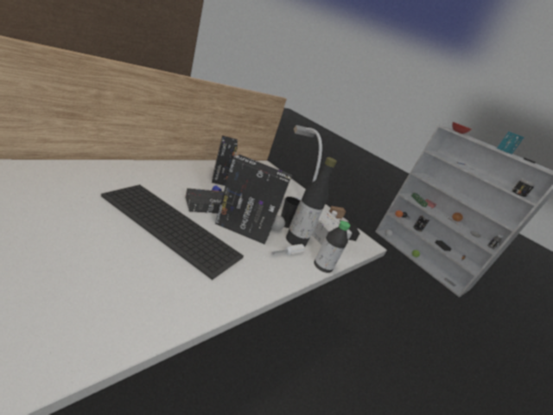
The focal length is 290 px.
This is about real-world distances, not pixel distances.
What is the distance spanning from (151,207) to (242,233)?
0.28 metres

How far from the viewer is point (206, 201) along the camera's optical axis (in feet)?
3.09

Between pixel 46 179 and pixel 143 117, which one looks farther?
pixel 143 117

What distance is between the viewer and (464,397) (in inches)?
56.16

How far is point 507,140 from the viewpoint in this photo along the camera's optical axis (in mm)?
1967

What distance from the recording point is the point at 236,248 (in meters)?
0.85

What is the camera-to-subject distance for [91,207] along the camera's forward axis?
0.80 m

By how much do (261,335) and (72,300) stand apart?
3.130 ft

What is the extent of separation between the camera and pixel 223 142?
1081 mm

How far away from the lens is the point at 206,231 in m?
0.85

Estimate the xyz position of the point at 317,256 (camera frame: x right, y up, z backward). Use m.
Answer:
(0.125, -0.149, -0.895)

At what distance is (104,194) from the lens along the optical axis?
843 mm

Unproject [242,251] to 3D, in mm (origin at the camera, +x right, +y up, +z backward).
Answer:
(-99, -126, -850)

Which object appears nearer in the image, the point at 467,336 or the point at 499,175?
the point at 467,336

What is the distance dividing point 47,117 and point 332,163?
0.86 metres

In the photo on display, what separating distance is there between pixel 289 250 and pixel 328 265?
124 mm

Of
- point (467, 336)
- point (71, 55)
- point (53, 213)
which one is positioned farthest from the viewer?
point (467, 336)

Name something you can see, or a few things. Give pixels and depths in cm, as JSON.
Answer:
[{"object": "cup", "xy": [289, 209], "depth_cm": 99.6}, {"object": "screwdriver", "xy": [290, 250], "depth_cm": 89.3}, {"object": "bottle", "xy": [332, 248], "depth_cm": 84.9}, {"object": "box", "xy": [224, 160], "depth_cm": 110.7}]
